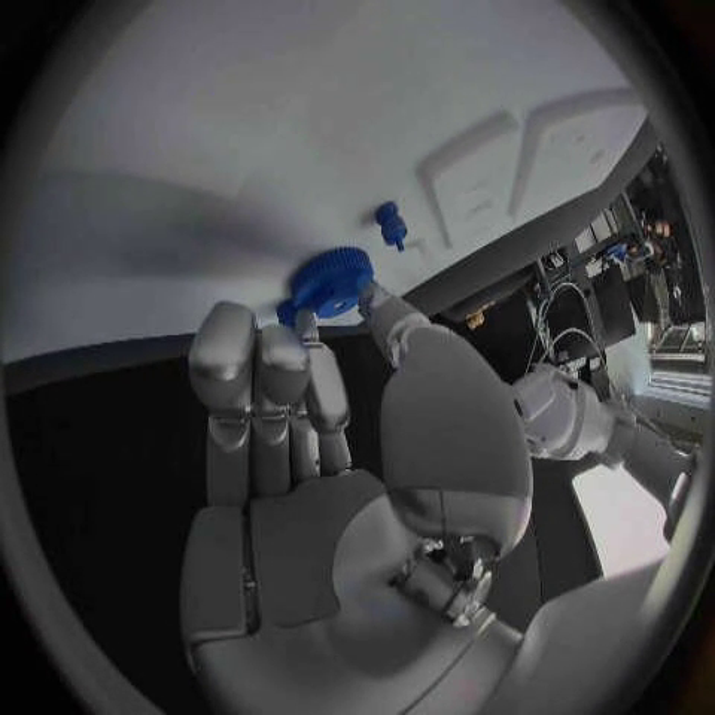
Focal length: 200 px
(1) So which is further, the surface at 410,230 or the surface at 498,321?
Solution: surface at 498,321
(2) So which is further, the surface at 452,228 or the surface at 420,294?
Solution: surface at 420,294
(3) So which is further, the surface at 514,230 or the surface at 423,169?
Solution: surface at 514,230
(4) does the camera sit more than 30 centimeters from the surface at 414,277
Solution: No.
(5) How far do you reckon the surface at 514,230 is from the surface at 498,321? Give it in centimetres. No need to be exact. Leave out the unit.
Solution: 255
